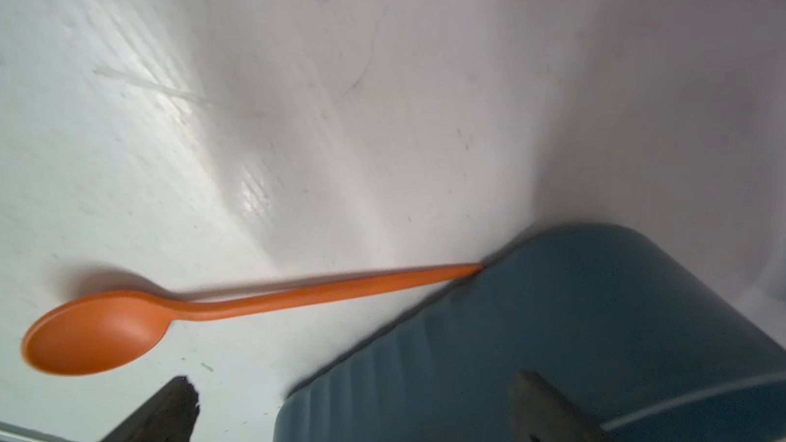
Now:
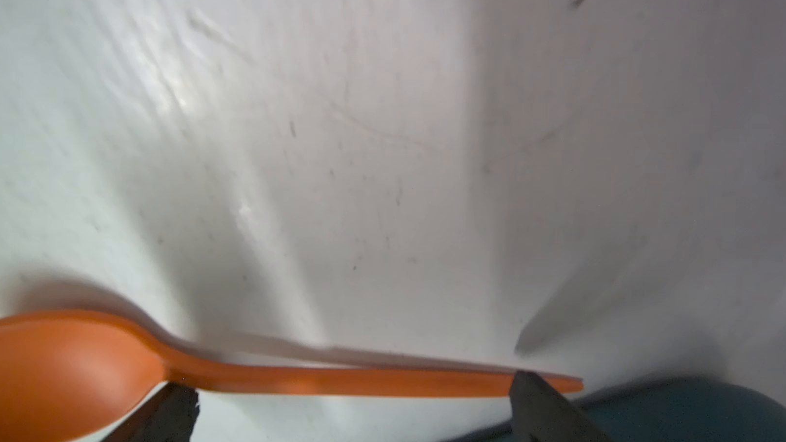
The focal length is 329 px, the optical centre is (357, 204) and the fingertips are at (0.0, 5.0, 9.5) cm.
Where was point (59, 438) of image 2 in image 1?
[111, 360]
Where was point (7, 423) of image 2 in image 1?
[84, 363]
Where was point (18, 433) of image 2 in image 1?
[91, 366]
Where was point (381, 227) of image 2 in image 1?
[272, 172]
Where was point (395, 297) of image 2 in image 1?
[308, 224]
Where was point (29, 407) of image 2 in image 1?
[93, 354]
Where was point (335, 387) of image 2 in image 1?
[293, 301]
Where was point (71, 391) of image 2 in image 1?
[115, 341]
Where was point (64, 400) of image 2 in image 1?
[112, 348]
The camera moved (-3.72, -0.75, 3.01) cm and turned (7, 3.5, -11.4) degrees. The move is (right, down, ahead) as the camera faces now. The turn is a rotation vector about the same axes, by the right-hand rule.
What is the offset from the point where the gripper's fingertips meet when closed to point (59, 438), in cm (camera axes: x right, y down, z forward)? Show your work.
Same point in image 1: (111, 360)
Lens distortion: small
Corrected for the turn = (111, 360) rotated by (-7, -3.5, 11.4) degrees = (27, 361)
Disparity in y = 361 - 438 = -77 px
Pixels from centre = 361 - 204 = 157 px
Depth = (focal length · move down - pixels from centre · move ahead) / disparity = (329 · (-0.75) - 157 · 3.01) / (-77) = (-246.75 - 472.57) / (-77) = -719.32 / (-77) = 9.3 cm
Right of the camera ≈ -8.5 cm
Down from the camera ≈ 6.3 cm
From the fingertips = (right, down, depth) - fingertips = (-8.5, 6.3, 9.3) - (0.0, 5.0, 9.5) = (-8.5, 1.3, -0.2) cm
If I closed now, would that point be between the fingertips? no
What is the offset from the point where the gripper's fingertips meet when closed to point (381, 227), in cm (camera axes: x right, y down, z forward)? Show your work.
Same point in image 1: (272, 172)
Lens distortion: small
Corrected for the turn = (272, 172) rotated by (-7, -3.5, 11.4) degrees = (255, 194)
Disparity in x = 255 - 381 = -126 px
Pixels from centre = 255 - 357 = -102 px
Depth = (focal length · move right - pixels from centre · move ahead) / disparity = (329 · (-3.72) - (-102) · 3.01) / (-126) = (-1223.88 - (-307.02)) / (-126) = -916.86 / (-126) = 7.3 cm
Right of the camera = (x - centre x) · depth / focal length = (381 - 357) · 7.3 / 329 = 0.5 cm
Down from the camera = (y - centre y) · depth / focal length = (227 - 204) · 7.3 / 329 = 0.5 cm
From the fingertips = (right, down, depth) - fingertips = (0.5, 0.5, 7.3) - (0.0, 5.0, 9.5) = (0.5, -4.5, -2.2) cm
If I closed now, would that point be between the fingertips? no
